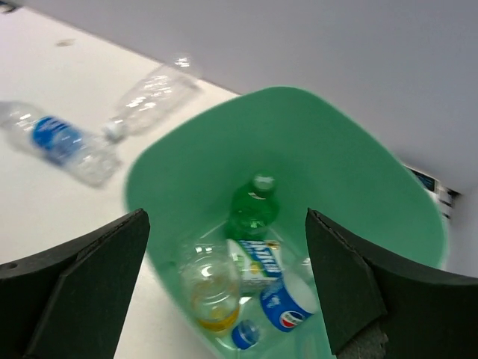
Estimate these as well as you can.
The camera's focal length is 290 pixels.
[request] Trimming the picture strip by strip from its top, does the green bottle seen at column 255, row 206 survive longer than the labelled bottle seen at column 37, row 132?
[reply] Yes
[request] To place a cup beside the green bottle seen at column 255, row 206 on the side away from the labelled bottle seen at column 37, row 132, should it go right or left of the green bottle seen at column 255, row 206 in the image?
[reply] Right
[request] Suppose the picture is mirrored left-to-right. Is the green bottle seen at column 255, row 206 then to the left or right of the labelled bottle seen at column 37, row 132?
[reply] Left
